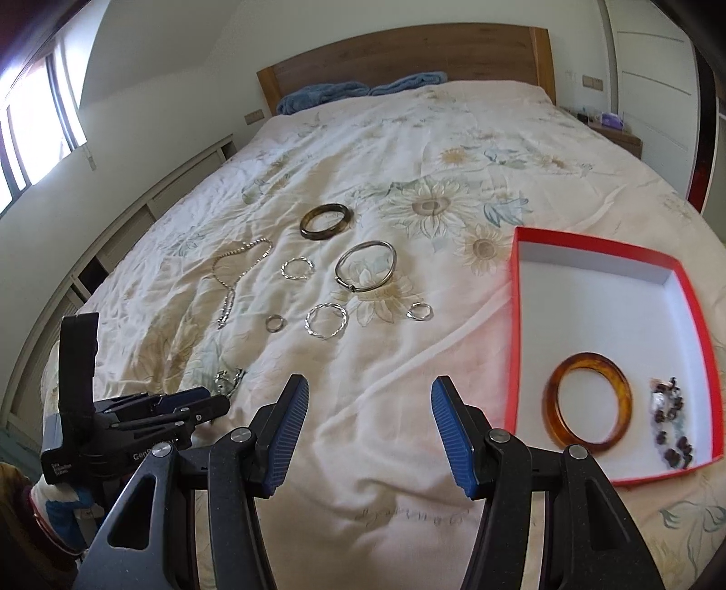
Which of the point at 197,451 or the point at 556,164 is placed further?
the point at 556,164

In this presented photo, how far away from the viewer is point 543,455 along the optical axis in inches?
2.55

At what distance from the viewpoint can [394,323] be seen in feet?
0.793

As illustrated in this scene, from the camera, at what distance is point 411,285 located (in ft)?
0.871

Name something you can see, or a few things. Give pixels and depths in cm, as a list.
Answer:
- red box (517,327): 16.3 cm

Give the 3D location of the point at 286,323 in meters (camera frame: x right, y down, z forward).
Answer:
(-0.085, 0.014, 0.278)

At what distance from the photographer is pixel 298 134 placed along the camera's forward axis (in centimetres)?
100.4

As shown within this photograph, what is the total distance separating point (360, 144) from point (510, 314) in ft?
1.968

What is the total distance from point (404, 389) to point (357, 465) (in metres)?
0.065

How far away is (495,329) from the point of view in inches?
8.17

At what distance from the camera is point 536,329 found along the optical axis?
0.641ft

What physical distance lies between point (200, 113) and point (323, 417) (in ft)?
7.472

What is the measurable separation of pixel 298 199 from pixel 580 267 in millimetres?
417

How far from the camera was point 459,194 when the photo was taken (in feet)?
1.123

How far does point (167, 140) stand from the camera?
1.196 m

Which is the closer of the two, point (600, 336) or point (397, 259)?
point (600, 336)

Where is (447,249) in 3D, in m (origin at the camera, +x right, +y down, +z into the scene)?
(0.081, -0.062, 0.282)

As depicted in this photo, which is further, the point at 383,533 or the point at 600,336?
the point at 600,336
